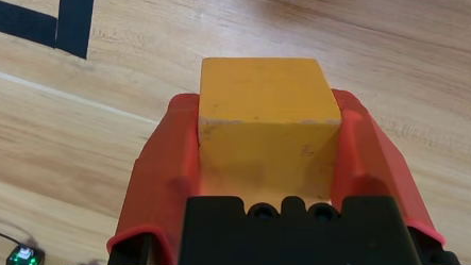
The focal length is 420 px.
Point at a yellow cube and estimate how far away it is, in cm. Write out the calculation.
Position in the image: (268, 110)
Opposite edges: (199, 133), (337, 133)
Size in the image = 337 - 199 = 138 px
Real size ≈ 4.1 cm
Distance = focal length * real size / size in the image = 420 * 4.1 / 138 = 12.5 cm
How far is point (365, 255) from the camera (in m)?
0.07
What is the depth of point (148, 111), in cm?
26.0
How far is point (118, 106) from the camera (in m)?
0.26
